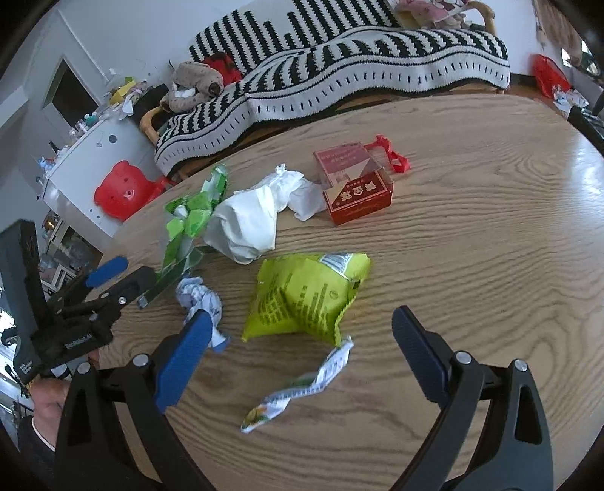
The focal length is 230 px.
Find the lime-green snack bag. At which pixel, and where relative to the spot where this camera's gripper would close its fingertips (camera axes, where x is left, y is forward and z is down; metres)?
[306,298], offset (-0.001, 0.008, -0.005)

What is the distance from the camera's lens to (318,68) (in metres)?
0.61

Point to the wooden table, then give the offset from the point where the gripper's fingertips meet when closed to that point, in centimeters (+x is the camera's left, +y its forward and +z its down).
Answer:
(472,264), offset (-12.7, 1.1, -2.3)

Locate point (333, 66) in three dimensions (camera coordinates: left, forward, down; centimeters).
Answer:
(-10.3, 59.4, -60.6)

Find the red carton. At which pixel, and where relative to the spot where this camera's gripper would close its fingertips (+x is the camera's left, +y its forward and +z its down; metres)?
(355,189), offset (-0.045, 0.065, -0.087)

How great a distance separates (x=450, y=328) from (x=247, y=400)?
0.16 metres

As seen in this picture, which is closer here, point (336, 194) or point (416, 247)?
point (416, 247)

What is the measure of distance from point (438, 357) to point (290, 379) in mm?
119

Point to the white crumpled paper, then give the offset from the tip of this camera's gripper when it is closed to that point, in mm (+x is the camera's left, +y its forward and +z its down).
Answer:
[261, 219], offset (36, 61, -60)

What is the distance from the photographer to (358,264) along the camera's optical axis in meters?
0.16

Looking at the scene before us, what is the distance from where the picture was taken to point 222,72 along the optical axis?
0.90m

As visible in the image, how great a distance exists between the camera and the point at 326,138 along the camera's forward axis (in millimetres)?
308

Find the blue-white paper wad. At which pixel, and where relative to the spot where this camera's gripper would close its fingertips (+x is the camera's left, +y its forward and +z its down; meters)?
(200, 298), offset (0.094, 0.063, 0.010)

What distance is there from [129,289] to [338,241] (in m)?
0.18

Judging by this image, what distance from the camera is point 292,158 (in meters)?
0.31

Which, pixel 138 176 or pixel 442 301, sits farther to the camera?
pixel 138 176

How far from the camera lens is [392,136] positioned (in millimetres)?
255

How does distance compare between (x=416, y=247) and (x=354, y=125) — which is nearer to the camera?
(x=416, y=247)

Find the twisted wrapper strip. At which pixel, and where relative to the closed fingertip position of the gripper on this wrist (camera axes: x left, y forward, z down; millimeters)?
(302,389), offset (1, 0, 55)

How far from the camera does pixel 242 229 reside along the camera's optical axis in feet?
0.61

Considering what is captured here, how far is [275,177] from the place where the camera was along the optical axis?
238 millimetres

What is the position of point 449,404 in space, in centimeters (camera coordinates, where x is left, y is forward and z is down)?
(-4.2, 4.5, 4.5)

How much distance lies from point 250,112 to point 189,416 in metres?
0.89
